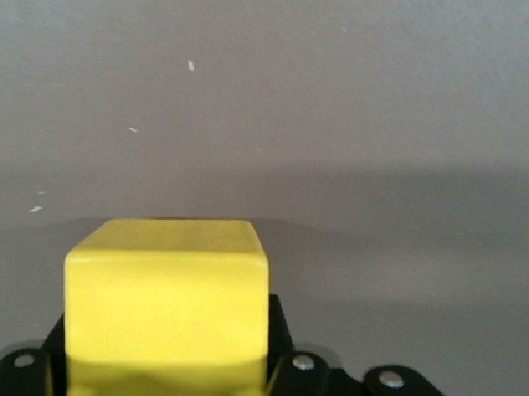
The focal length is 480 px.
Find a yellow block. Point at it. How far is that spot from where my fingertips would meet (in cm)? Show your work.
Where the fingertips would meet: pixel (180, 320), depth ~ 16.4 cm
Yellow block: pixel (168, 296), depth ~ 11.4 cm
Forward = object depth - fingertip depth = 11.4 - 16.4 = -5.0 cm
Right of the fingertips ~ 0.1 cm
Down from the fingertips ~ -2.4 cm
Distance = sqrt(forward**2 + right**2 + down**2) = sqrt((-5.0)**2 + 0.1**2 + (-2.4)**2) = 5.5 cm
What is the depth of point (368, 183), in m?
0.17
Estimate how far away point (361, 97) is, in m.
0.17
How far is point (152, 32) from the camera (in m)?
0.17
